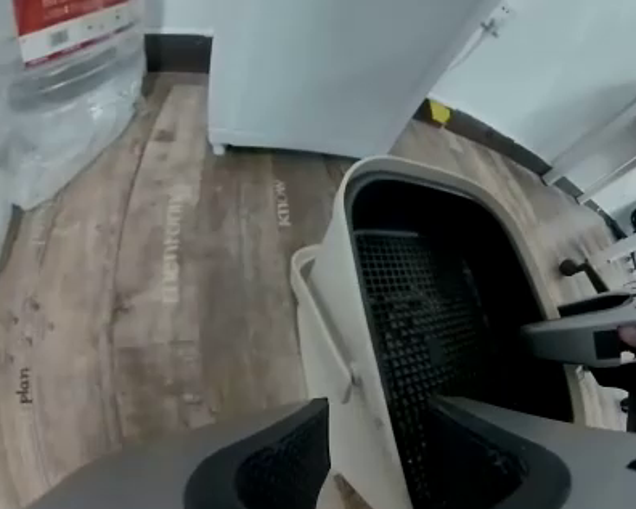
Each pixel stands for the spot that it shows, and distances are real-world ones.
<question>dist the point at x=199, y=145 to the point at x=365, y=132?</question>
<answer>They're about 25.8 cm apart.</answer>
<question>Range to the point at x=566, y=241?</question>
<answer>I'd estimate 67.1 cm.</answer>
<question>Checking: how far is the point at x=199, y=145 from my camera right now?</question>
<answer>Roughly 36.4 cm.</answer>
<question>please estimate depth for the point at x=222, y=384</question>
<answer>Around 23.8 cm.</answer>
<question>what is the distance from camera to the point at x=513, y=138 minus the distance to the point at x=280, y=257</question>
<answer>The point at x=513, y=138 sits 39.3 cm further back.</answer>
